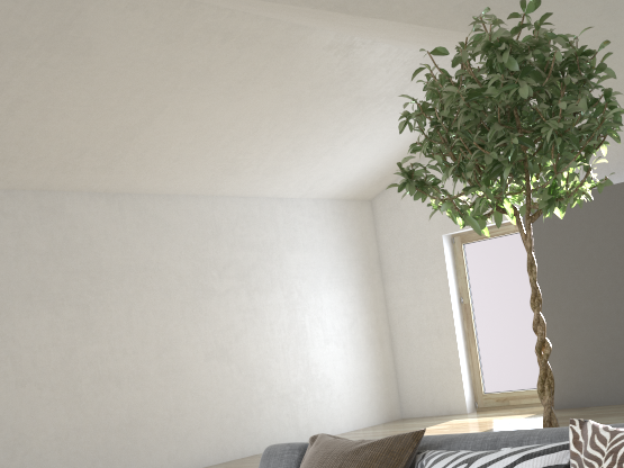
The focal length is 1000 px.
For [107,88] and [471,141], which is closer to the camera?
[471,141]

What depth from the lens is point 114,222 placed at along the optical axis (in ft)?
31.8

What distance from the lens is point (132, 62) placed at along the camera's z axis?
8042 mm

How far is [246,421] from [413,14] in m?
5.20

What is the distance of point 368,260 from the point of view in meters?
12.4

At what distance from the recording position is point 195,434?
9.88 meters

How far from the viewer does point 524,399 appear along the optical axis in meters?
11.4

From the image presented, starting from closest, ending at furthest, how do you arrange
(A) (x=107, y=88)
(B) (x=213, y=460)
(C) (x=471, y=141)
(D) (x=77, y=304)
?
1. (C) (x=471, y=141)
2. (A) (x=107, y=88)
3. (D) (x=77, y=304)
4. (B) (x=213, y=460)

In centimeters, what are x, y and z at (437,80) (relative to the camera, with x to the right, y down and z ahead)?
(44, -53, 353)

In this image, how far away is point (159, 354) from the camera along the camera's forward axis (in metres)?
9.75

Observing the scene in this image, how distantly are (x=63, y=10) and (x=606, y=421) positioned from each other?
5.60 m

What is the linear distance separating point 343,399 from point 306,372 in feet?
2.26

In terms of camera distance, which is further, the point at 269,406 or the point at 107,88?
the point at 269,406

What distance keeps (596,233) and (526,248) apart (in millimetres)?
7293

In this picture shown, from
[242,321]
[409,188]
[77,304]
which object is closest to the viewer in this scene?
[409,188]

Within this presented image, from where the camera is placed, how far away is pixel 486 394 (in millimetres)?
11743

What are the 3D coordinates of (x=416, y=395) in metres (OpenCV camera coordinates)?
(1.30, 1.99, 12.21)

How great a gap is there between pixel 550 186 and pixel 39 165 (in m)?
6.47

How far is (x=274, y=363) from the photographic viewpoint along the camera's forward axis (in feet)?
35.7

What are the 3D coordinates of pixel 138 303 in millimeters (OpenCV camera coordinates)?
(-1668, 672, 9694)

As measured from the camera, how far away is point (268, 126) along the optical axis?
9861 millimetres

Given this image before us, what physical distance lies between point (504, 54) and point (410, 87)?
7458mm

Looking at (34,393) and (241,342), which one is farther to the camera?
(241,342)
